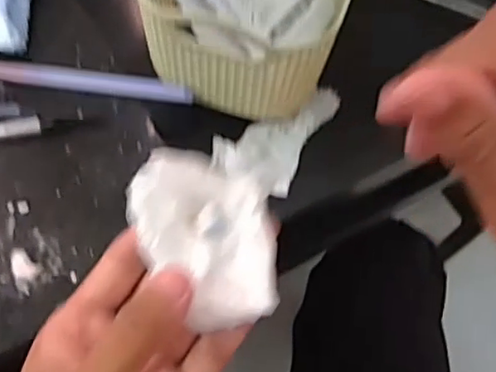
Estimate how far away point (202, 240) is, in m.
0.222
